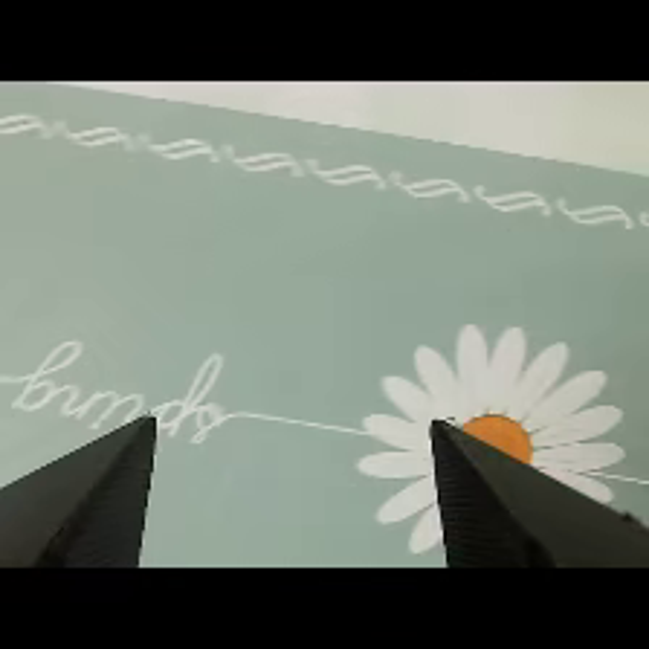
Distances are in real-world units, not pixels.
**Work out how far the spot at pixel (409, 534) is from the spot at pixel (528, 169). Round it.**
~17 centimetres

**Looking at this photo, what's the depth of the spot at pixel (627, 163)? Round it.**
~28 centimetres

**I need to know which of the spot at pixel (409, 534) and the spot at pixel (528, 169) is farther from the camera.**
the spot at pixel (409, 534)

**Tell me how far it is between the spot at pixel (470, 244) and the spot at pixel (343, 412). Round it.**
~9 centimetres

